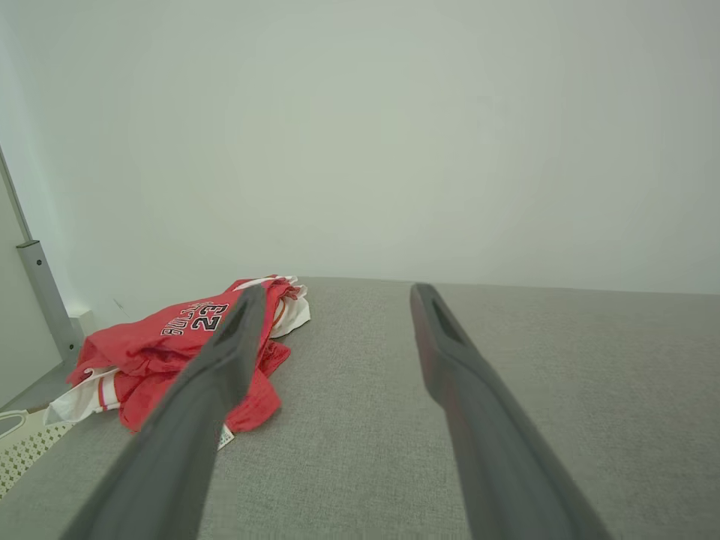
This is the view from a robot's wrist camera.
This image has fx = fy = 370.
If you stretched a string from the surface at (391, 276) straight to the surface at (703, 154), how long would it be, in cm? Approx. 53.1 centimetres
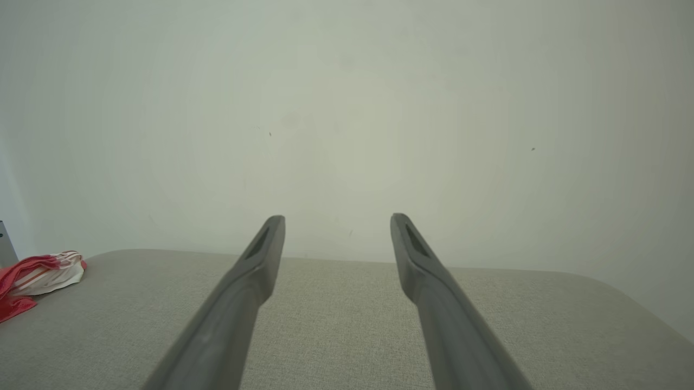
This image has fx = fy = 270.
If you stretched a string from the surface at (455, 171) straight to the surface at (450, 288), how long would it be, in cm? Approx. 55.1 centimetres
